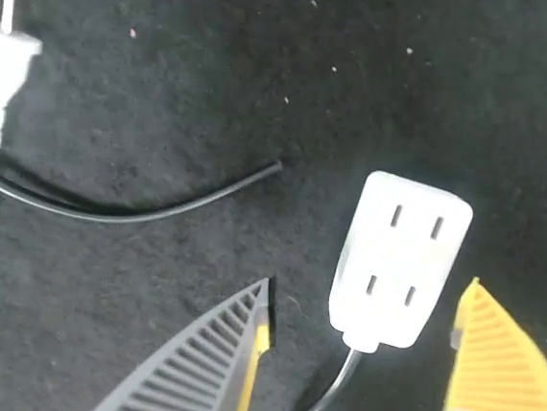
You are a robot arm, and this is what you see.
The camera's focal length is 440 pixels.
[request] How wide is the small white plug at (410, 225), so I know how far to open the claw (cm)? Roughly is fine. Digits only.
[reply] 3
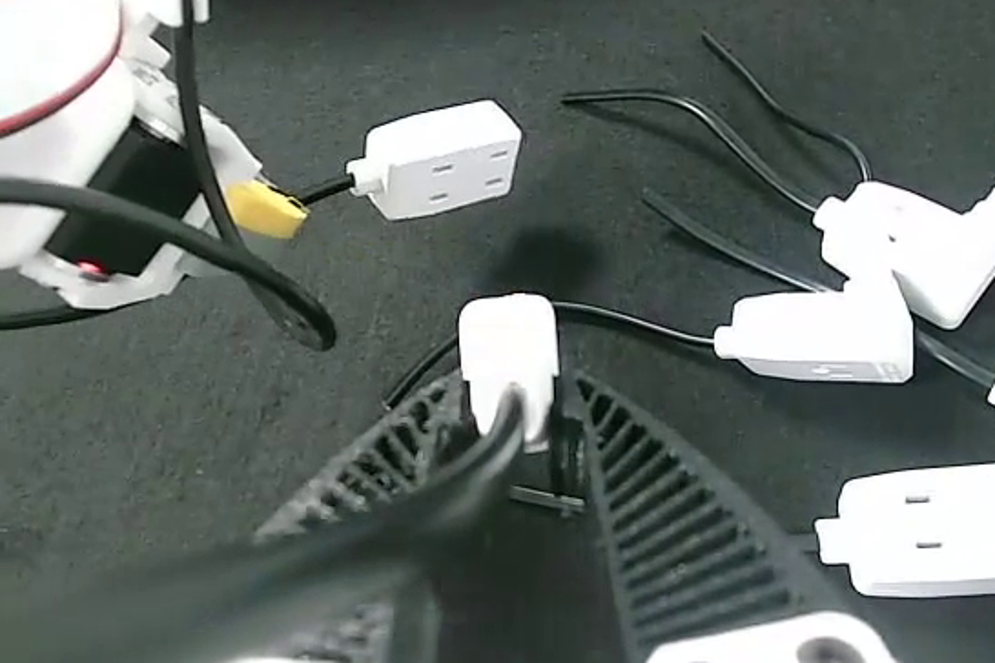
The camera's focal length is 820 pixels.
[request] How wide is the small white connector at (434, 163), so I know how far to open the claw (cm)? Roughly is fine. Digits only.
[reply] 3
